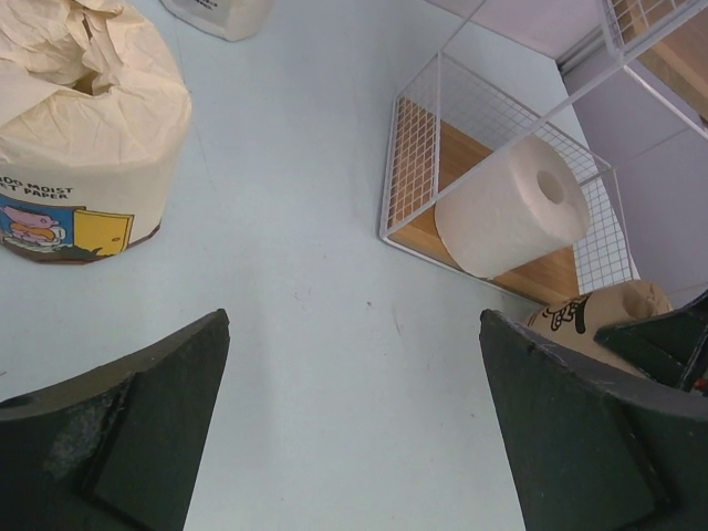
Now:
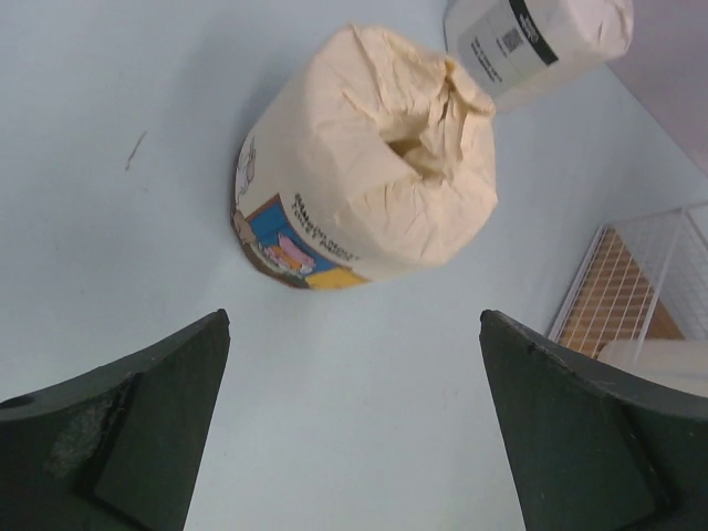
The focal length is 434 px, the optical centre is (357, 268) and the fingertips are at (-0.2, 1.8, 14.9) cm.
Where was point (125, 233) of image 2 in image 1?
out of view
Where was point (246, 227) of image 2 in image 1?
out of view
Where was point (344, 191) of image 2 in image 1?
out of view
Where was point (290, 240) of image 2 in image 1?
[10, 208]
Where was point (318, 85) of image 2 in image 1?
out of view
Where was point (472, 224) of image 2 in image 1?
[168, 117]
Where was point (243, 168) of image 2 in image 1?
out of view
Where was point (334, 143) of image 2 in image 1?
out of view
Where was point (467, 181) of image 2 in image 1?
[138, 81]
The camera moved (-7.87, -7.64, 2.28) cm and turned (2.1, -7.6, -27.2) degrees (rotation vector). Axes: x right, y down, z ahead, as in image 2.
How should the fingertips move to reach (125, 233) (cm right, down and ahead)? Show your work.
Same point in image 1: out of view, so can't triangulate
Depth by eye ~ 23.3 cm
Right of the camera = (x - centre x) * depth / focal length = (125 - 357) * 23.3 / 434 = -12.5 cm
Down from the camera = (y - centre y) * depth / focal length = (233 - 268) * 23.3 / 434 = -1.9 cm
From the fingertips = (right, down, depth) - fingertips = (-12.5, -1.9, 23.3) - (-0.2, 1.8, 14.9) = (-12.3, -3.7, 8.4) cm
If I closed now, would that point be between the fingertips? no
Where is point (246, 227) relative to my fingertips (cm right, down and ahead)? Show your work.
Same point in image 1: out of view, so can't triangulate
Depth by eye ~ 23.9 cm
Right of the camera = (x - centre x) * depth / focal length = (246 - 357) * 23.9 / 434 = -6.1 cm
Down from the camera = (y - centre y) * depth / focal length = (227 - 268) * 23.9 / 434 = -2.3 cm
From the fingertips = (right, down, depth) - fingertips = (-6.1, -2.3, 23.9) - (-0.2, 1.8, 14.9) = (-5.9, -4.1, 9.0) cm
If I closed now, would that point be between the fingertips? no
